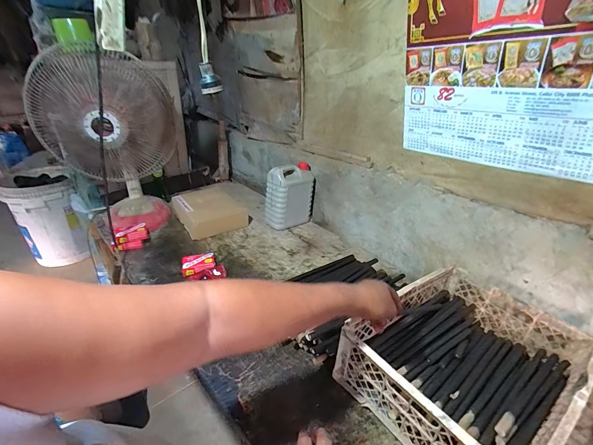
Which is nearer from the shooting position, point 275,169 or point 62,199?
point 275,169

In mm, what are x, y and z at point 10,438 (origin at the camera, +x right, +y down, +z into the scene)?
(-209, 158, 219)

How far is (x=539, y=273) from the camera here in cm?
72.1

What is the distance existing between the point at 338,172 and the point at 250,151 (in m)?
0.586

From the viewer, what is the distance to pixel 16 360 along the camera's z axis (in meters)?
0.199

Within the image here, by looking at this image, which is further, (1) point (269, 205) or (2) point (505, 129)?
(1) point (269, 205)

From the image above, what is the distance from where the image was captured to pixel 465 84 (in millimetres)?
712

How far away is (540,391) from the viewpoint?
0.561 meters

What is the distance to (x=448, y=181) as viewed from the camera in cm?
87.9

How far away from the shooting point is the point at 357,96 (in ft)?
3.301

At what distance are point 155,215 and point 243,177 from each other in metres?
0.569

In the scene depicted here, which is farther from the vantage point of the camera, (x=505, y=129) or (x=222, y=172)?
(x=222, y=172)

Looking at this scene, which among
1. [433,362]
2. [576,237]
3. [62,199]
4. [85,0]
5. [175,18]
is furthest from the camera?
[62,199]

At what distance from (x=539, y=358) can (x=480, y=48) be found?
67.8 cm

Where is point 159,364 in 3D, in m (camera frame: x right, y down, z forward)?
(-0.137, 0.142, 0.299)

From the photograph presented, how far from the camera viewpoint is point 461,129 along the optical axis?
2.522ft

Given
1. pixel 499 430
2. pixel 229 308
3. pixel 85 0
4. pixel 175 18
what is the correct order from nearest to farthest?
pixel 229 308, pixel 499 430, pixel 85 0, pixel 175 18

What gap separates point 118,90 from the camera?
3.134ft

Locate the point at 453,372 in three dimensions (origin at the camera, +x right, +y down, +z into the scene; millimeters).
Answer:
(306, 293, 586)

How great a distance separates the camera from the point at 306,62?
1123 mm

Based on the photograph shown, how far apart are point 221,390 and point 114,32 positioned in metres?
0.698

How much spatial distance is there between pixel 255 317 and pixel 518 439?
18.56 inches

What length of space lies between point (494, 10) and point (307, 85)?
2.191 feet
